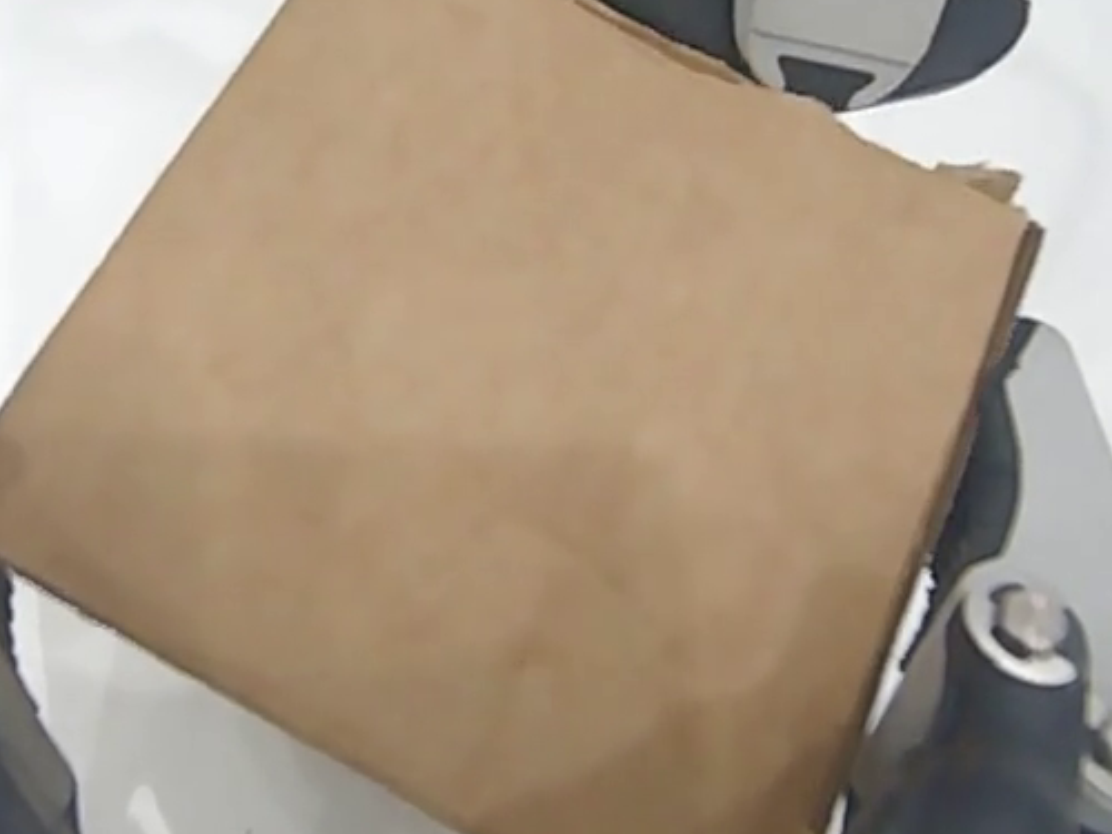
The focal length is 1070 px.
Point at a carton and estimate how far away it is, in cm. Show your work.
Pixel: (517, 412)
Endpoints: (139, 211), (907, 595)
Span in pixels = √((907 - 139)² + (595 - 211)²) = 859 px
True span ≈ 8.3 cm
Depth = focal length × true span / span in pixels = 1070 × 8.3 / 859 = 10.3 cm
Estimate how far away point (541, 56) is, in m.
0.118
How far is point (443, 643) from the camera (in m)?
0.092
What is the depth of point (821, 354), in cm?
10.5
